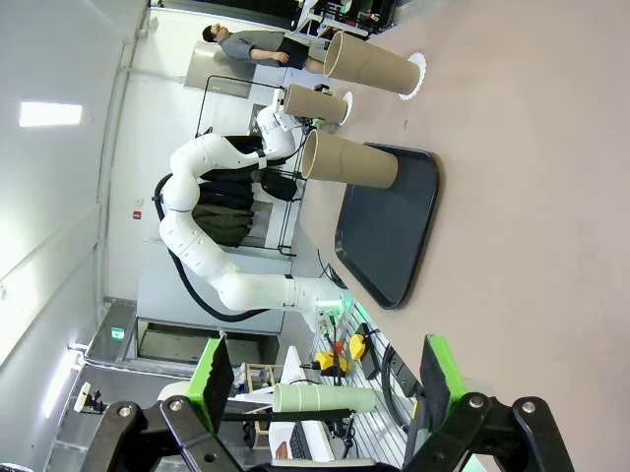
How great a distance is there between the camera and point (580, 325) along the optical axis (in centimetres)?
25.4

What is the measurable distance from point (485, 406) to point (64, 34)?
3.211 metres

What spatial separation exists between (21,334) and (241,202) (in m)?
2.817

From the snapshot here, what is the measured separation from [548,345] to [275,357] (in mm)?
4856

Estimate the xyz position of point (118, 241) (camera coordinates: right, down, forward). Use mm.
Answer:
(-2504, -82, 4061)

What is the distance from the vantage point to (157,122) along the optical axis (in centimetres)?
376.8

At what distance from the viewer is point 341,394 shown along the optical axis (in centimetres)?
82.7

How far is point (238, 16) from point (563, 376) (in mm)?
4606

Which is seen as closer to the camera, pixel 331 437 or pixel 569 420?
pixel 569 420

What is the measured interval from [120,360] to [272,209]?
2.718 meters

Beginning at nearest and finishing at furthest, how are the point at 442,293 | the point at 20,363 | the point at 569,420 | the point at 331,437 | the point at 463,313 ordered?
1. the point at 569,420
2. the point at 463,313
3. the point at 442,293
4. the point at 331,437
5. the point at 20,363

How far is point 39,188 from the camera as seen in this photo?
218.1 cm

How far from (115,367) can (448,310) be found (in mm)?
3898

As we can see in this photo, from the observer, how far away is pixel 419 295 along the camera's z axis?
509mm

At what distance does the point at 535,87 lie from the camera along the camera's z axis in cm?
32.4

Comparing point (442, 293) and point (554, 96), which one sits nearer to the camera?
point (554, 96)

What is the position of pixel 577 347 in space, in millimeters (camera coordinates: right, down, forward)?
(235, 90, 251)

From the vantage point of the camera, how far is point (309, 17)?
2.641 metres

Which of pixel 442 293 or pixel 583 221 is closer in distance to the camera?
pixel 583 221

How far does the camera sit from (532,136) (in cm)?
33.3

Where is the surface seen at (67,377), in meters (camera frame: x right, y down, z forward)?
(-2.463, 1.281, 2.766)

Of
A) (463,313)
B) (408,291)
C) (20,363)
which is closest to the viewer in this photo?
(463,313)

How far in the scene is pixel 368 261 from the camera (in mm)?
686
